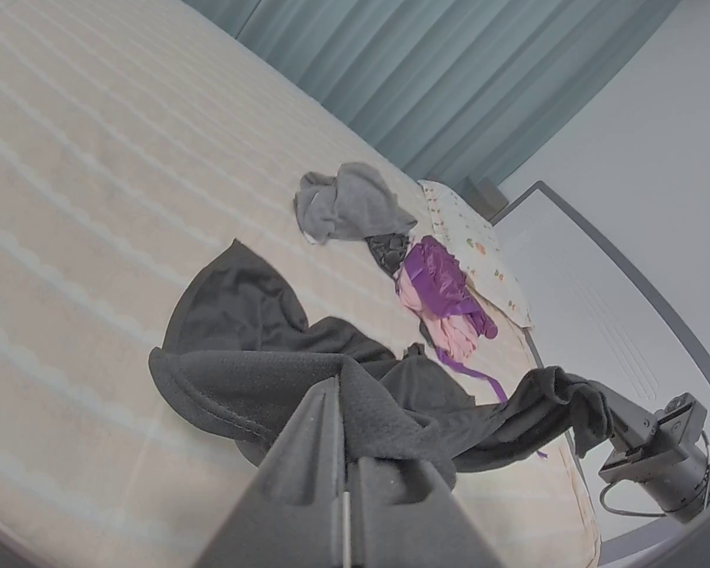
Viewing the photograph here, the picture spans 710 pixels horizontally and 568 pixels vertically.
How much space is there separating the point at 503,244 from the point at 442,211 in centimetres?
42.7

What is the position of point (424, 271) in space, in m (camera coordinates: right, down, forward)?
(0.138, -0.023, 0.598)

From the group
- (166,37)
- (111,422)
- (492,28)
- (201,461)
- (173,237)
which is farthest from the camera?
(492,28)

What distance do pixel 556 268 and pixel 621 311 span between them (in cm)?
32.6

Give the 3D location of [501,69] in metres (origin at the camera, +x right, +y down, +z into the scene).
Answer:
(0.787, -1.091, 1.247)

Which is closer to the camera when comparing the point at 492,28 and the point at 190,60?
the point at 190,60

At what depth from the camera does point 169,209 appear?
334 millimetres

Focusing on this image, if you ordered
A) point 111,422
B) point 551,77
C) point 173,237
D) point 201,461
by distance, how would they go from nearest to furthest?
point 111,422, point 201,461, point 173,237, point 551,77

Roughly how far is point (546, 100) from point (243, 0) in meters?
1.741

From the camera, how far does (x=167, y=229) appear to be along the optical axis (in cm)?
31.9

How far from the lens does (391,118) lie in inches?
58.03

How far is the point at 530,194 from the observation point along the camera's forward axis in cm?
135.1

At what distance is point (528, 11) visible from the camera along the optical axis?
101.9 cm

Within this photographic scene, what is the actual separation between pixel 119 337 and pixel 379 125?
160.9 centimetres

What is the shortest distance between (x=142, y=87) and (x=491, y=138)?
5.557 feet

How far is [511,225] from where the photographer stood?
1.359 m

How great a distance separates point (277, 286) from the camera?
1.239 feet

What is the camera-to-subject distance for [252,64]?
918 millimetres

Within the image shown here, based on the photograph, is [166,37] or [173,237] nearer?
[173,237]

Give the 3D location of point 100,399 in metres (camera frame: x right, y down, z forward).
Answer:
(-0.196, 0.099, 0.191)

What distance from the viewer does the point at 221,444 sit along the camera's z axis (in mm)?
242

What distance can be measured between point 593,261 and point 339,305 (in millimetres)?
982

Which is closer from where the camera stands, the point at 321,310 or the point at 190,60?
the point at 321,310
